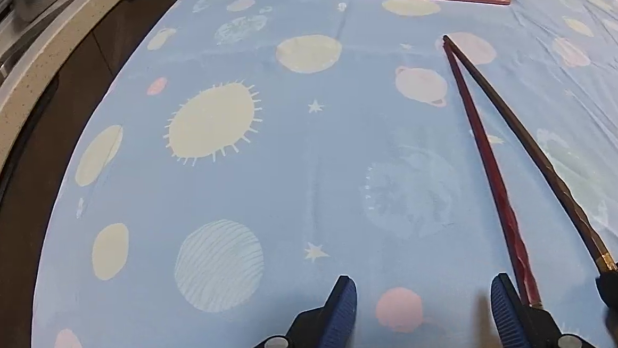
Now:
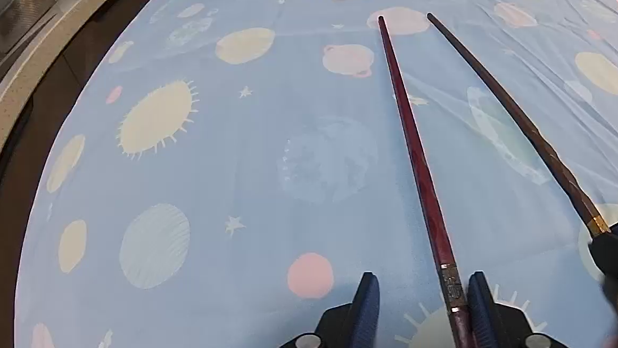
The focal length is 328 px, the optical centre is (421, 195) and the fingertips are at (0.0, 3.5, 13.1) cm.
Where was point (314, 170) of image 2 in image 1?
[399, 202]
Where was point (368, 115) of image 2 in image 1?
[447, 149]
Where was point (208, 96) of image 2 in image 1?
[272, 105]
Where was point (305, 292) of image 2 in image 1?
[394, 326]
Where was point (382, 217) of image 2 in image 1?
[471, 257]
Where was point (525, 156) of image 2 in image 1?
[587, 203]
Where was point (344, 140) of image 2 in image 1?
[427, 173]
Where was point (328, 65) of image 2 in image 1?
[402, 88]
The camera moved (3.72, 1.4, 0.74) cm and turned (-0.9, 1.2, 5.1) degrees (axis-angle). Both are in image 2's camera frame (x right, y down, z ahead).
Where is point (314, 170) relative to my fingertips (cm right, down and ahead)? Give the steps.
Same point in image 1: (399, 202)
Lens distortion: small
Corrected for the turn = (399, 202) rotated by (0.9, -1.2, -5.1) degrees = (393, 199)
Shift in x = 393 − 314 = 79 px
Pixels from centre = 393 − 421 = -28 px
Depth = (focal length × move right − pixels from centre × move ahead) / shift = (328 × 3.72 − (-28) × 0.74) / 79 = (1220.16 − (-20.72)) / 79 = 1240.88 / 79 = 15.7 cm
Right of the camera ≈ -5.3 cm
Down from the camera ≈ -1.2 cm
From the fingertips = (right, down, depth) − fingertips = (-5.3, -1.2, 15.7) − (0.0, 3.5, 13.1) = (-5.3, -4.7, 2.6) cm
Between the fingers? no
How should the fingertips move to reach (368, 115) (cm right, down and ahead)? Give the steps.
Same point in image 1: (447, 149)
Lens distortion: small
Corrected for the turn = (447, 149) rotated by (0.9, -1.2, -5.1) degrees = (436, 142)
Shift in x = 436 − 368 = 68 px
Pixels from centre = 436 − 421 = 15 px
Depth = (focal length × move right − pixels from centre × move ahead) / shift = (328 × 3.72 − 15 × 0.74) / 68 = (1220.16 − 11.1) / 68 = 1209.06 / 68 = 17.8 cm
Right of the camera = (x − centre x) × depth / focal length = (368 − 421) × 17.8 / 328 = -2.9 cm
Down from the camera = (y − centre y) × depth / focal length = (115 − 195) × 17.8 / 328 = -4.3 cm
From the fingertips = (right, down, depth) − fingertips = (-2.9, -4.3, 17.8) − (0.0, 3.5, 13.1) = (-2.9, -7.8, 4.7) cm
Between the fingers? no
